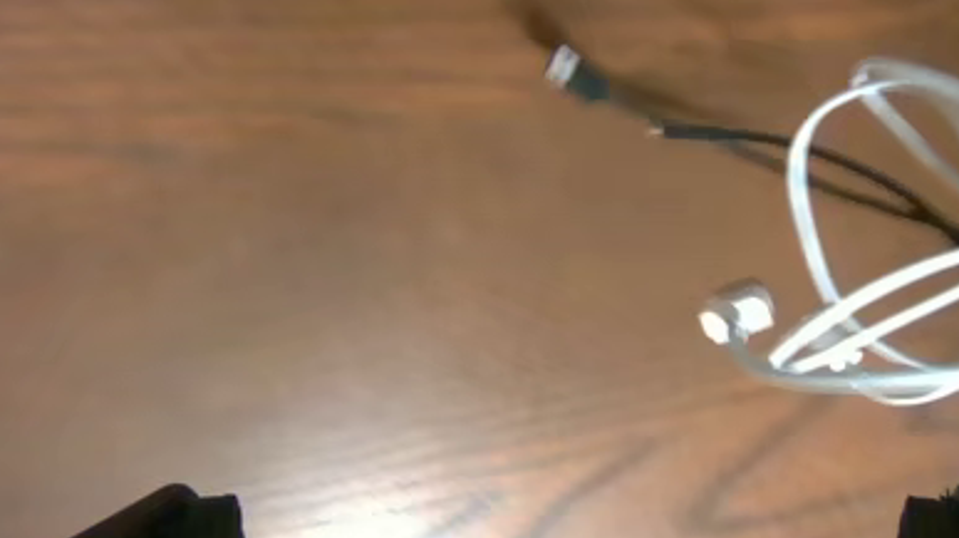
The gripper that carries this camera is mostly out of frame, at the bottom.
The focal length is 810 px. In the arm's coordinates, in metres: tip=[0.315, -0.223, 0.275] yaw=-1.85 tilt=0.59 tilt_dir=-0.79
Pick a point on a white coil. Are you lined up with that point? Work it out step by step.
White coil: at (814, 360)
Spot straight below the gripper: (377, 349)
Gap right in the picture: about 0.224 m
Gap up in the picture: about -0.008 m
Picture right, in the arm's axes = (cos(yaw), sin(yaw)) = (cos(-1.85), sin(-1.85)) = (-0.276, -0.961)
Picture up, in the arm's axes = (-sin(yaw), cos(yaw)) = (0.961, -0.276)
Move = gap right * picture right + gap up * picture up = 0.224 * (-0.276, -0.961) + (-0.008) * (0.961, -0.276) = (-0.070, -0.213) m
New position = tip + move = (0.315, -0.223) + (-0.070, -0.213) = (0.245, -0.436) m
Distance to move = sqrt((-0.070)^2 + (-0.213)^2) = 0.224 m
Lined up (within 0.02 m)? 0.224 >= 0.02, so no
